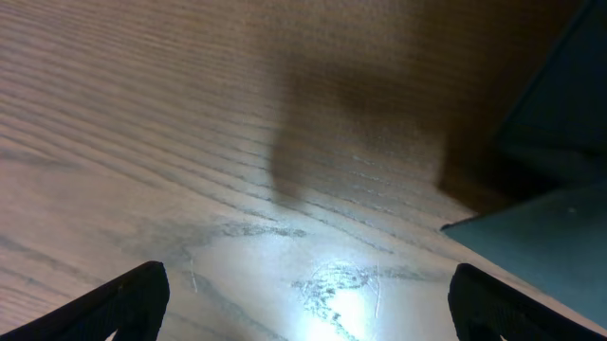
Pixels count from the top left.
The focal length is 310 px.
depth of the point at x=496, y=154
I'd estimate 14.7 cm.

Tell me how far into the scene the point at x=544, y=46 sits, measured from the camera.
13.7 cm or so.

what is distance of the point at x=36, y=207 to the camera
I'd estimate 18.8 cm.

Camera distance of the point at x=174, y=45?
16.0 cm, roughly.

